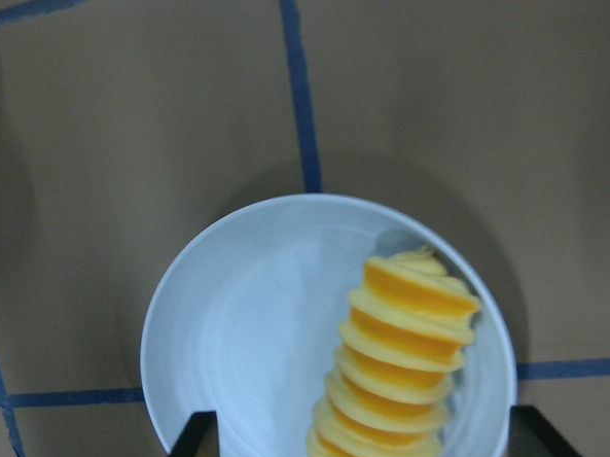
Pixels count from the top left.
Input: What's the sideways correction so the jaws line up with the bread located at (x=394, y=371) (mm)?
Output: right: 20 millimeters
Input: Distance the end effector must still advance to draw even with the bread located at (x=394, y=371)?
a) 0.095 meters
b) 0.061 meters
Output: b
